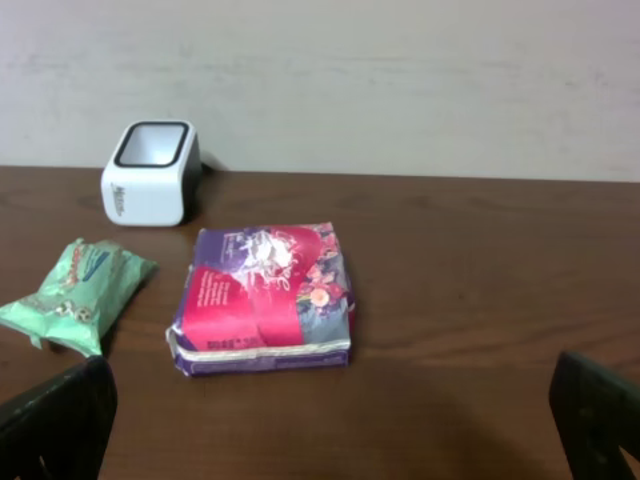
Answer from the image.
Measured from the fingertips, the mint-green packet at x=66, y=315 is 11.2 inches away.
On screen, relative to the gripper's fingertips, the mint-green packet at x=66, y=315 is higher.
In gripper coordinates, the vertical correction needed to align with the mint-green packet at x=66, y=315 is 4.2 inches down.
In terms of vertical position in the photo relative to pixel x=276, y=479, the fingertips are further up.
